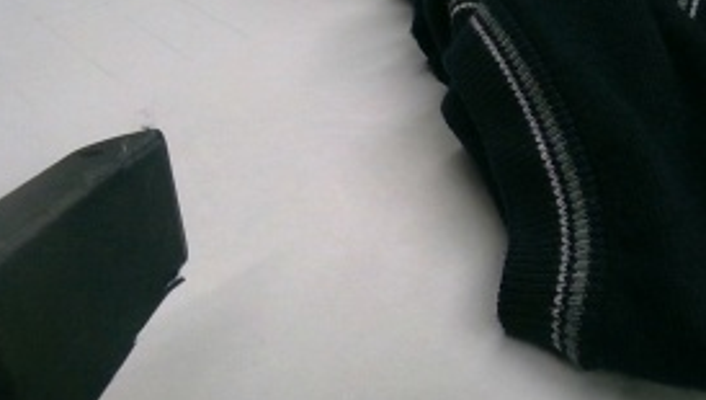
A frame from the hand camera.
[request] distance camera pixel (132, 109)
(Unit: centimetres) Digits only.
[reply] 21.6
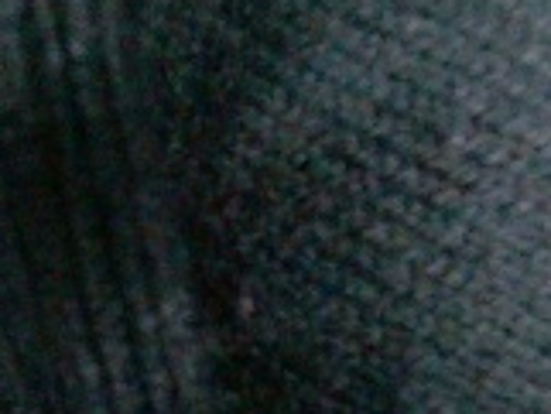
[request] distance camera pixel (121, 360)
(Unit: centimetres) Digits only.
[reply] 5.8
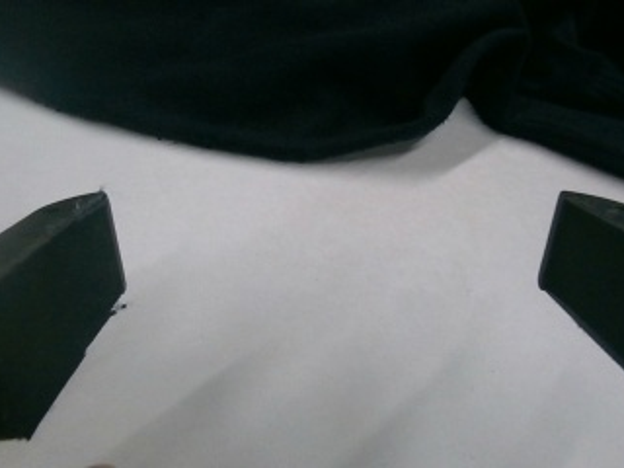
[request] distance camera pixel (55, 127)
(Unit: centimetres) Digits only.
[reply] 17.3
